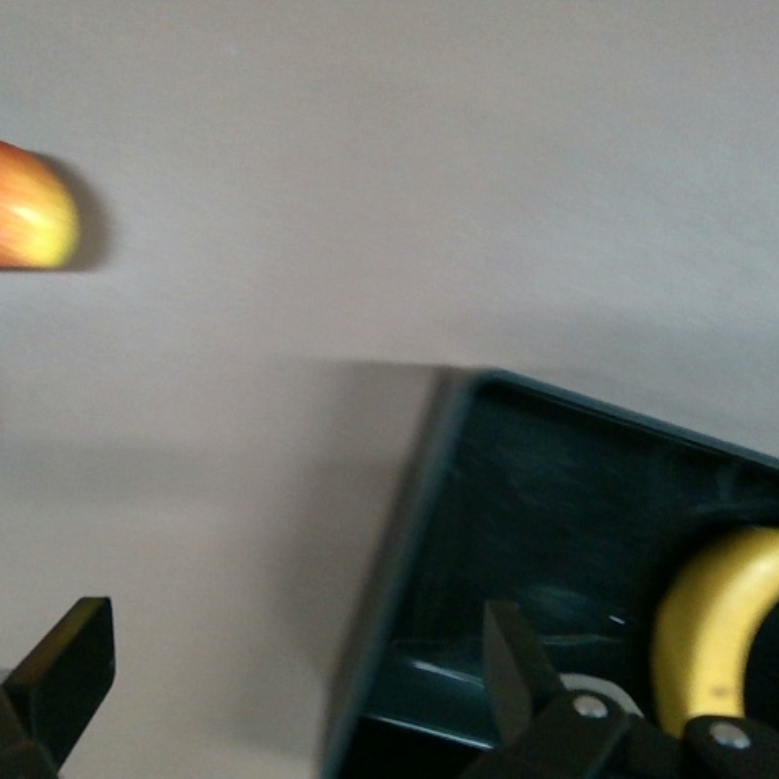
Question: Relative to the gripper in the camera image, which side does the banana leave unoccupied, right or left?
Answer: Left.

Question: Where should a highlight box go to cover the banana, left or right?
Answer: Right.

